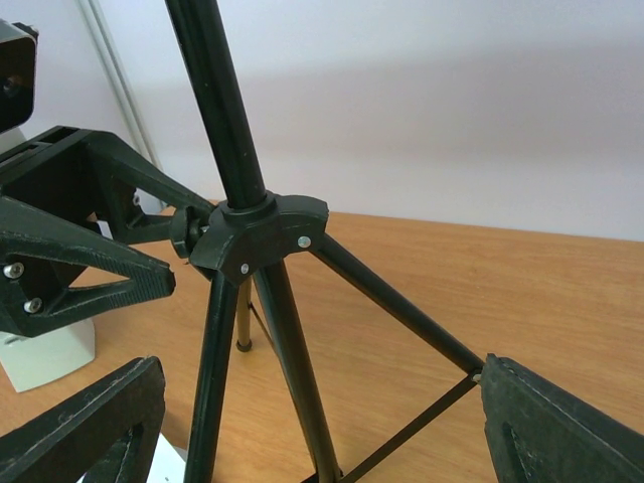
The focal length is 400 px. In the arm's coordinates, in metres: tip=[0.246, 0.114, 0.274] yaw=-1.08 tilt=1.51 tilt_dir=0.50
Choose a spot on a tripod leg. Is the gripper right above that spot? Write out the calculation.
Tripod leg: at (219, 321)
Spot straight below the gripper: below the picture
Gap right in the picture ≈ -0.051 m
Gap up in the picture ≈ 0.069 m
Picture right, in the arm's axes = (cos(yaw), sin(yaw)) = (cos(-1.08), sin(-1.08)) = (0.471, -0.882)
Picture up, in the arm's axes = (-sin(yaw), cos(yaw)) = (0.882, 0.471)
Move = gap right × picture right + gap up × picture up = -0.051 × (0.471, -0.882) + 0.069 × (0.882, 0.471) = (0.037, 0.077) m
Goal = tip + move = (0.246, 0.114) + (0.037, 0.077) = (0.283, 0.191) m
Distance to move = √(0.037² + 0.077²) = 0.085 m
Lined up (within 0.02 m)? 0.085 ≥ 0.02, so no
